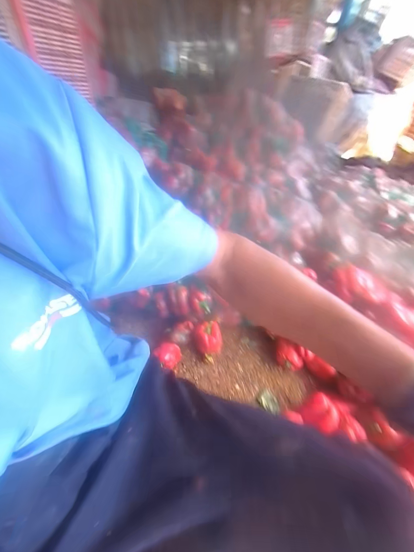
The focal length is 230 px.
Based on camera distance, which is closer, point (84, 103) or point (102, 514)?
point (84, 103)

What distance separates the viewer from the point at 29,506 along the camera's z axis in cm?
24.1

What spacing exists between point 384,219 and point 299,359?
1039 millimetres

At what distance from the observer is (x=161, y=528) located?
25.1cm

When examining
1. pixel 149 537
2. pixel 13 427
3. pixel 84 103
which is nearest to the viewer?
pixel 84 103

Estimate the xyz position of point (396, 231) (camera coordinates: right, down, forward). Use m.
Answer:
(0.958, -0.224, 1.176)

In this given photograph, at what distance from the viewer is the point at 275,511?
8.45 inches

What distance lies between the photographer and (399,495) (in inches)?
7.63

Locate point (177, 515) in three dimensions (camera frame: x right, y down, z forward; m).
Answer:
(-0.031, 0.258, 0.250)

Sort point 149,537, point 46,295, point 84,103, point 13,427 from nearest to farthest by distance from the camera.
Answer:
point 84,103
point 46,295
point 13,427
point 149,537

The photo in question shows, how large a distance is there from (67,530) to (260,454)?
0.23m

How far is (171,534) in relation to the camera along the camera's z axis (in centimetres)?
24.7

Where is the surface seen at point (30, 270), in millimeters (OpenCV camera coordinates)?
(-124, -4, 163)

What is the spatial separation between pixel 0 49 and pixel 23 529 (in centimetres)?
40.4

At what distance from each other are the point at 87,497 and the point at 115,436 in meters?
0.06

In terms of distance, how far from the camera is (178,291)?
31.11 inches

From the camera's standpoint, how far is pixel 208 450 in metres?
0.27

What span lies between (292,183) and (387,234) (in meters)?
0.58

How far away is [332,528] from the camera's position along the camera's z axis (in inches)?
7.79

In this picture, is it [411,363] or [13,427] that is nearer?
[411,363]

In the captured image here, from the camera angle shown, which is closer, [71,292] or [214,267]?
[71,292]

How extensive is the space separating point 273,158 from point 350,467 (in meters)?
1.12

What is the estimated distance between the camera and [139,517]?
259 mm
